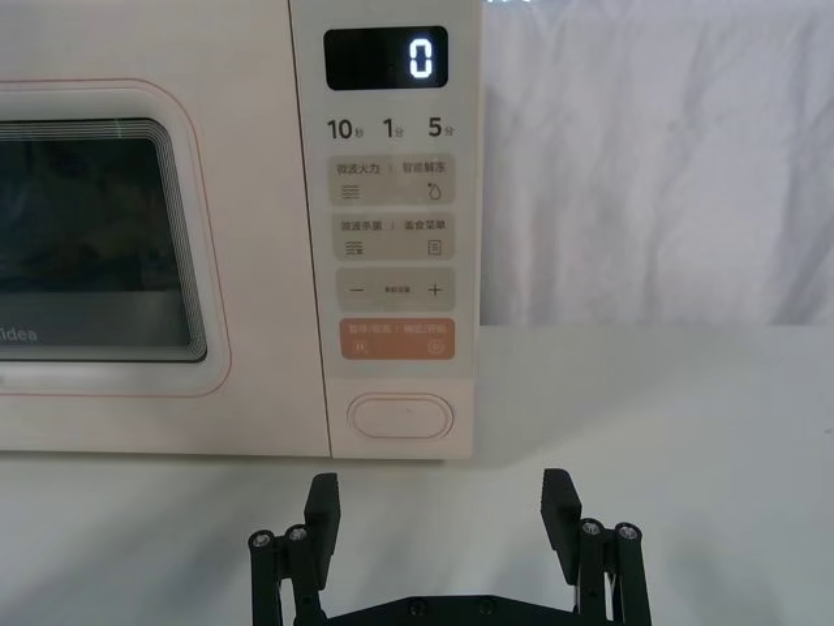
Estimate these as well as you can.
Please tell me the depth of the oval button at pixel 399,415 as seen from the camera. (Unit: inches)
11.0 inches.
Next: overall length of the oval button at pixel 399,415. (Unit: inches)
2.2 inches.
